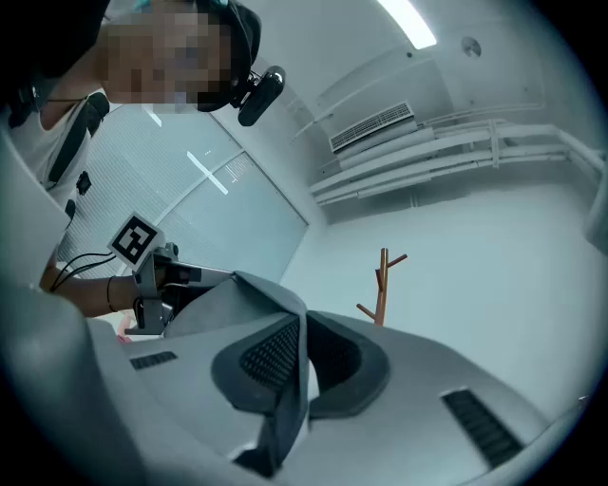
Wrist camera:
Estimate the real-world distance between point x=365, y=238 and point x=204, y=156.
(a) 1.51 m (b) 0.76 m
Answer: a
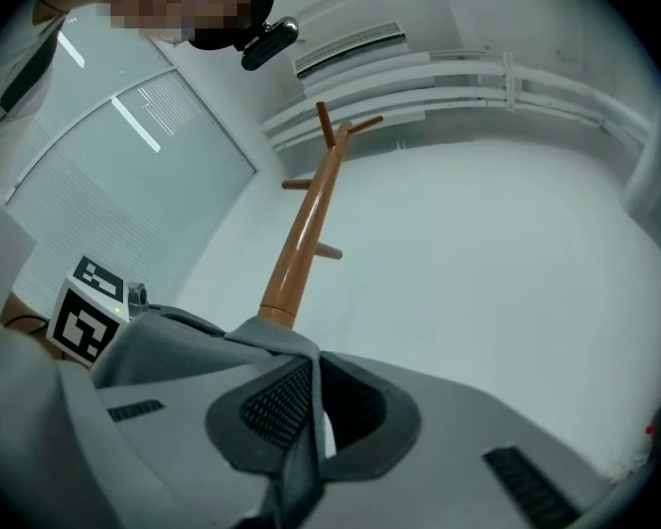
Estimate the real-world distance between point x=447, y=206 and point x=305, y=175.
(a) 0.67 m (b) 1.16 m
Answer: b
